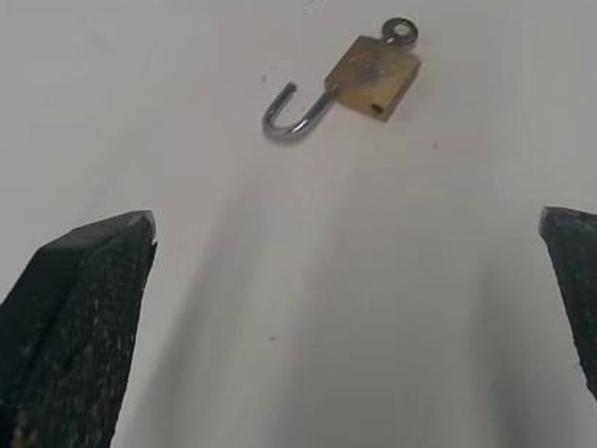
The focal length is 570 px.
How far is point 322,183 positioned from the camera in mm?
172

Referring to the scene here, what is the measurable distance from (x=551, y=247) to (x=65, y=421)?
0.266 feet

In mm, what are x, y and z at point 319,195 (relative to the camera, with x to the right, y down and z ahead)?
(6, -9, 170)

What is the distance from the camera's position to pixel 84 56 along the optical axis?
0.214m

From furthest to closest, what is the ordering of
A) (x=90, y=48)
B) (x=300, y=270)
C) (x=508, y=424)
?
(x=90, y=48) → (x=300, y=270) → (x=508, y=424)

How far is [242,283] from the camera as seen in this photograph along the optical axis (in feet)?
0.529

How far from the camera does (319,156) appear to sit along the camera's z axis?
17.7 cm

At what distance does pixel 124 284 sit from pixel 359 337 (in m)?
0.076

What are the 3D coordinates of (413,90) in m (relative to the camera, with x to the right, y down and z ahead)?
(0.037, -0.044, 0.183)

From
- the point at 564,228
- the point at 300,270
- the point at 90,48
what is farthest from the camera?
the point at 90,48

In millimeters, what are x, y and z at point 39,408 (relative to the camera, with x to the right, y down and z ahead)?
(-28, 20, 62)

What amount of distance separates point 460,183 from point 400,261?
3.0 cm

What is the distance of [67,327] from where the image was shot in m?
0.068

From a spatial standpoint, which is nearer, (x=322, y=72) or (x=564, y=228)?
(x=564, y=228)

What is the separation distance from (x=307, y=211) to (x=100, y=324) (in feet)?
0.318

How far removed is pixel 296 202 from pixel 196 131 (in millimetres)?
45

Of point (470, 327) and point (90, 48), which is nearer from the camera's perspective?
point (470, 327)

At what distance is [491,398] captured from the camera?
0.134 metres

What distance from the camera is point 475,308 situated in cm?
14.4

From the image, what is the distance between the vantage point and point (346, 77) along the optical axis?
0.595ft

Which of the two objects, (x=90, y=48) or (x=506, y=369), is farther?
(x=90, y=48)

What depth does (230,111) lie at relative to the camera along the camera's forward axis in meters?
0.191

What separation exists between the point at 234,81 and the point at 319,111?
0.035 meters
